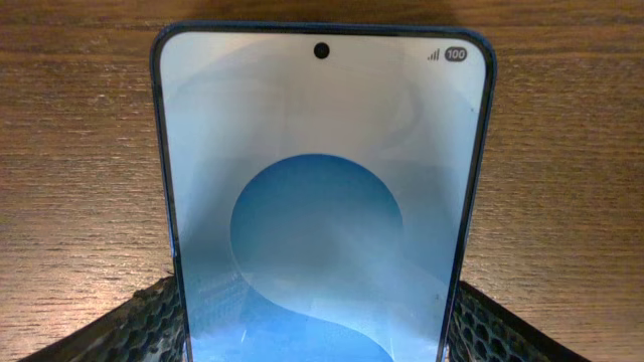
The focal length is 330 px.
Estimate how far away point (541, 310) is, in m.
0.102
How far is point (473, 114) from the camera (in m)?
0.072
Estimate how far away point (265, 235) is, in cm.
8.0
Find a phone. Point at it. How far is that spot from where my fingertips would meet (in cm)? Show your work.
Where the fingertips would meet: pixel (319, 297), depth: about 9.5 cm
Phone: pixel (323, 116), depth: about 7.1 cm
Ahead = object depth - fingertip depth = 7.1 - 9.5 = -2.4 cm
Right of the fingertips: about 0.1 cm
Down from the fingertips: about -4.8 cm
Total distance = sqrt(ahead^2 + right^2 + down^2) = sqrt((-2.4)^2 + 0.1^2 + (-4.8)^2) = 5.4 cm
